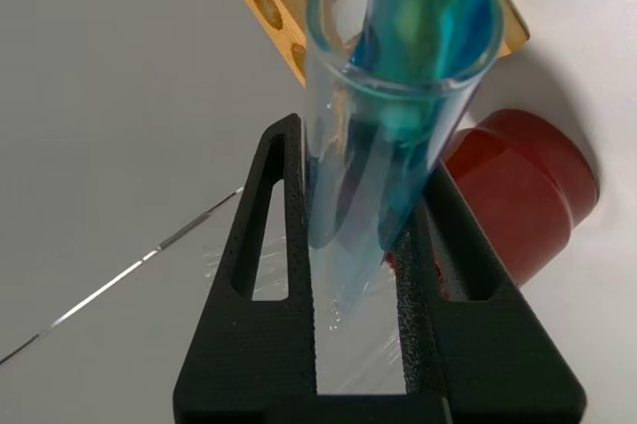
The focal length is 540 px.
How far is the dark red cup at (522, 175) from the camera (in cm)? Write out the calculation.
Actual size ~ 7.3 cm
Opposite edges: (487, 116), (565, 245)
Apparent size = sqrt((565 - 487)**2 + (245 - 116)**2) = 151 px
Distance = focal length * actual size / apparent size = 540 * 7.3 / 151 = 26.1 cm
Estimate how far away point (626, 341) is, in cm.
32.8
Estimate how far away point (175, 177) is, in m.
0.420
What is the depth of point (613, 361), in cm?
35.9
